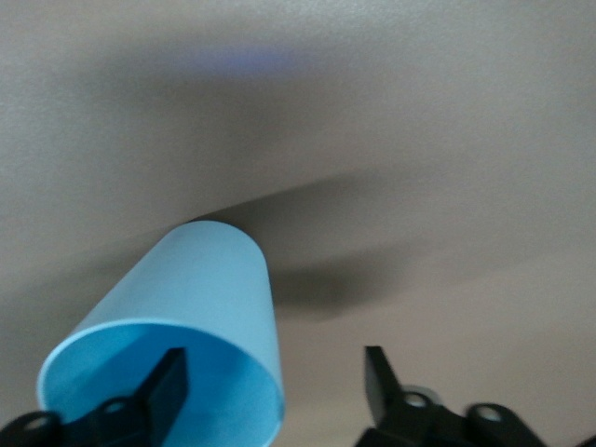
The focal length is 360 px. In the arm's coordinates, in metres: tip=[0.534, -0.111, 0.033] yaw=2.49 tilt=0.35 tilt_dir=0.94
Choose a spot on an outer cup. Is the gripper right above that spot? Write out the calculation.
Outer cup: at (197, 293)
Where the gripper would land: (276, 356)
Error right in the image ≈ -0.025 m
Error up in the image ≈ 0.050 m
Image right, in the arm's axes = (cos(yaw), sin(yaw)) = (cos(2.49), sin(2.49)) = (-0.795, 0.606)
Image up, in the arm's axes = (-sin(yaw), cos(yaw)) = (-0.606, -0.795)
Move = error right * image right + error up * image up = -0.025 * (-0.795, 0.606) + 0.050 * (-0.606, -0.795) = (-0.010, -0.055) m
New position = tip + move = (0.534, -0.111) + (-0.010, -0.055) = (0.524, -0.166) m
Distance to move = sqrt((-0.010)^2 + (-0.055)^2) = 0.056 m
Lined up (within 0.02 m)? 0.056 >= 0.02, so no
